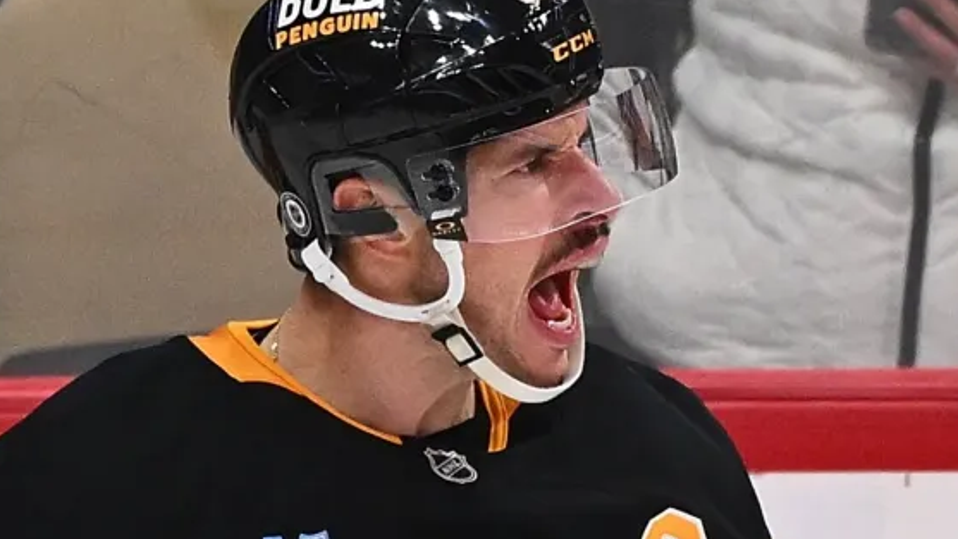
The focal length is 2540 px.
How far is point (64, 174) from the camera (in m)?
2.567
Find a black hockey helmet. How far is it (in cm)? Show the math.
Position in the image: (417, 83)
Edge pixels: (231, 107), (644, 73)
Size in pixels = √((644 - 231)² + (107 - 73)²) = 414 px
Physical size ≈ 28.6 cm
Depth = focal length · physical size / size in pixels = 2540 · 28.6 / 414 = 175.5 cm
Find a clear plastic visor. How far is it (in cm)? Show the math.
Position in the image: (566, 164)
Edge pixels: (463, 219), (669, 119)
Size in pixels = √((669 - 463)² + (219 - 119)²) = 229 px
Physical size ≈ 16.2 cm
Depth = focal length · physical size / size in pixels = 2540 · 16.2 / 229 = 179.7 cm
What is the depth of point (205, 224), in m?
2.584
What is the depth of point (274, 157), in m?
1.808
